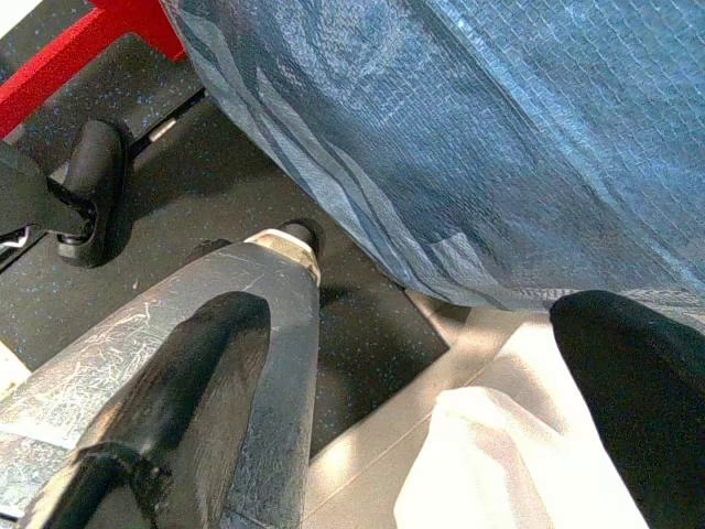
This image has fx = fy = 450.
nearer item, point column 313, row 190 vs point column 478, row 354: point column 313, row 190
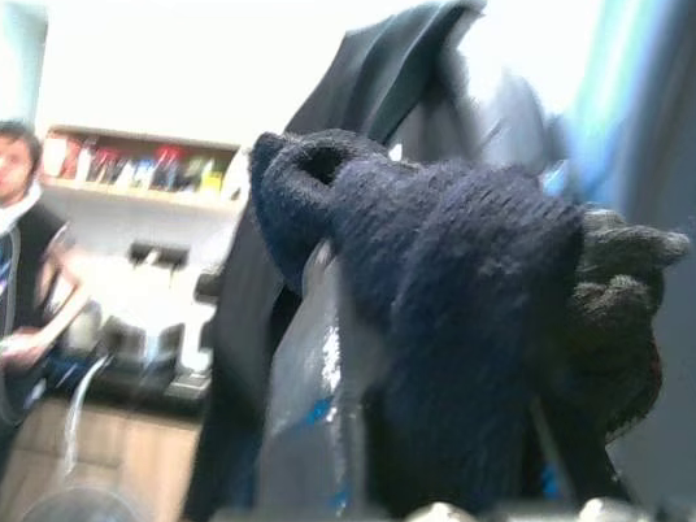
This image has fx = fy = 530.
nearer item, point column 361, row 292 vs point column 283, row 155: point column 361, row 292
